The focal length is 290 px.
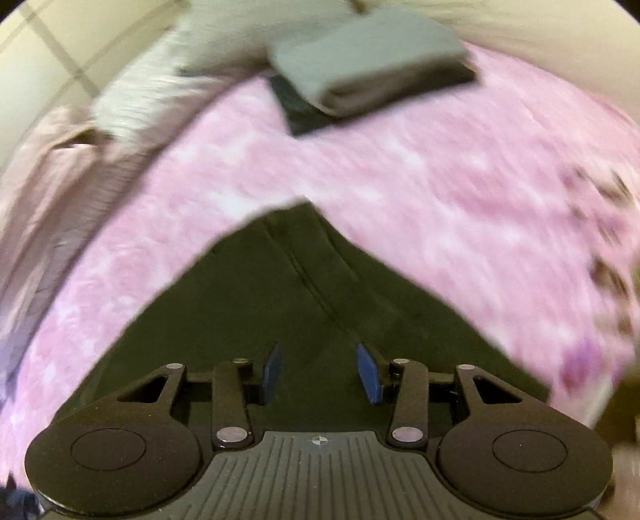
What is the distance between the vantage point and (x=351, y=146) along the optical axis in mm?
368

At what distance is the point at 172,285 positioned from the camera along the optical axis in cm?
35.6

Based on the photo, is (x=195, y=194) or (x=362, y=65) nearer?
(x=362, y=65)

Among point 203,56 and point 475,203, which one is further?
point 203,56

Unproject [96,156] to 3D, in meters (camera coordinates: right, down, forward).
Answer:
(-0.406, -0.220, 0.408)

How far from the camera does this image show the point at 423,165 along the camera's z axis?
32.0cm

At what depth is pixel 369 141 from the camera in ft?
1.19

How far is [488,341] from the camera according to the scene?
22.1 cm

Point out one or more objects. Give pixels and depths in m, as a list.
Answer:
- pants (279, 288): 0.304 m

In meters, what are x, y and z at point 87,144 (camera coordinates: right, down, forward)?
(-0.420, -0.240, 0.386)

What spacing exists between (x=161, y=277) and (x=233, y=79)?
456 millimetres

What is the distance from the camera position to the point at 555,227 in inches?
9.21

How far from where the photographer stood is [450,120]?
13.16 inches

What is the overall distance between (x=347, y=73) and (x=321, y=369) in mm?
361

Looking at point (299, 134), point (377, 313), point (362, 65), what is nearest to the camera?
point (377, 313)

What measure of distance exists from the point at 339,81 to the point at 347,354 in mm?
332

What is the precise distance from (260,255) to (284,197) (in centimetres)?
8.9

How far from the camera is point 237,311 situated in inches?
12.12
